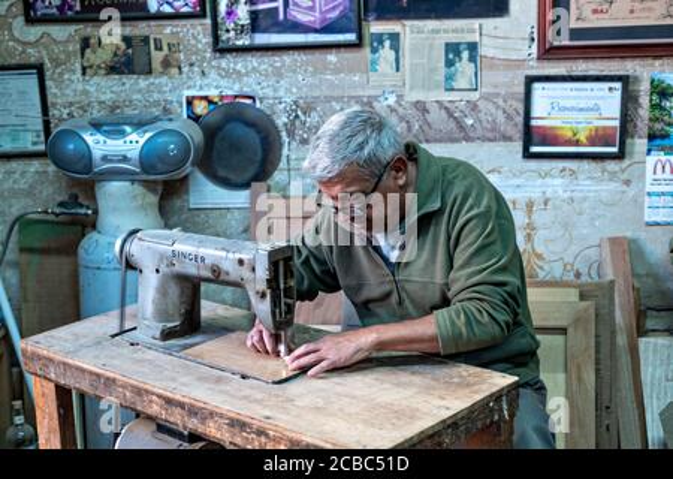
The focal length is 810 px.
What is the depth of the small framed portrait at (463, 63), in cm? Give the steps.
Endpoints: (461, 42), (461, 91)
Actual span: about 19.0 cm
Span in pixels = 91 - 42 = 49 px
Distance from the camera = focal length * actual span / span in pixels = 810 * 19.0 / 49 = 314.1 cm
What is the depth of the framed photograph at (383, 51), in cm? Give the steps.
Endpoints: (385, 23), (385, 87)
Actual span: about 24.9 cm
Span in pixels = 87 - 23 = 64 px
Distance from the camera = focal length * actual span / span in pixels = 810 * 24.9 / 64 = 315.1 cm
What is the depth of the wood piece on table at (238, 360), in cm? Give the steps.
Endpoints: (191, 346), (295, 376)
Actual span: about 25.6 cm
Span in pixels = sqrt((295 - 191)^2 + (376 - 346)^2) = 108 px
Distance from the camera = focal length * actual span / span in pixels = 810 * 25.6 / 108 = 192.0 cm
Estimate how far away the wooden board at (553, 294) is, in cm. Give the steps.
Endpoints: (527, 294), (579, 294)
Actual span: about 19.2 cm
Span in pixels = 579 - 527 = 52 px
Distance from the camera = focal length * actual span / span in pixels = 810 * 19.2 / 52 = 299.1 cm
